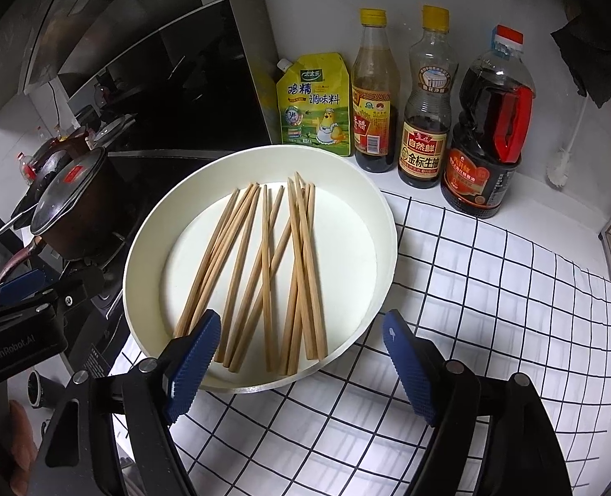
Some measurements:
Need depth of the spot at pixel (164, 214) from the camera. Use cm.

29.7 cm.

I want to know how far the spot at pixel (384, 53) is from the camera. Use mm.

228 mm.

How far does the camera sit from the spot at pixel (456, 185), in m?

0.289 m.

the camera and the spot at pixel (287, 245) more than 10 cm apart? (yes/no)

Yes.

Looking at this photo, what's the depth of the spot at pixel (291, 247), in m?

0.284 m.

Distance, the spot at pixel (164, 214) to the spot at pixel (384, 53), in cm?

34.3 cm.

